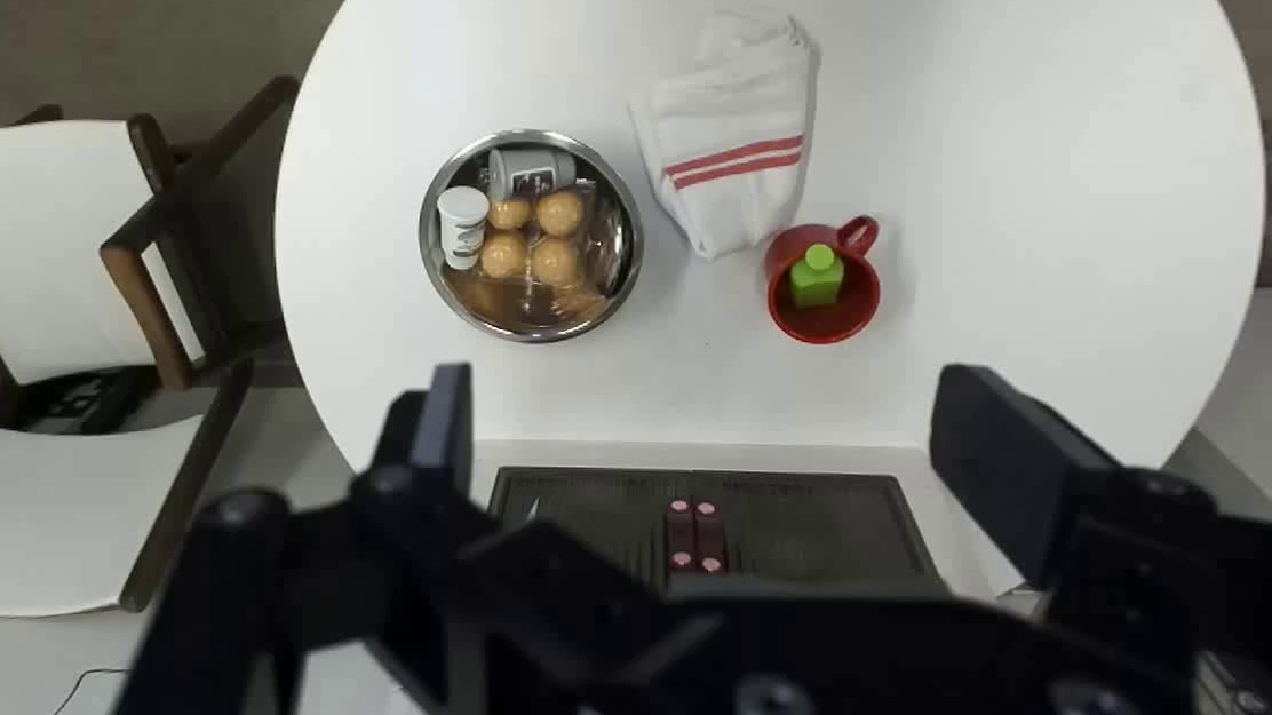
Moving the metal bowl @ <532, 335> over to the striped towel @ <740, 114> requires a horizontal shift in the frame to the right.
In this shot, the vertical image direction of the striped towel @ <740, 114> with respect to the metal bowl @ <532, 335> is up.
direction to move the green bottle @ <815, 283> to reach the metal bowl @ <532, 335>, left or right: left
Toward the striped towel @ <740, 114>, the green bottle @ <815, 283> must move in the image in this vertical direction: up.
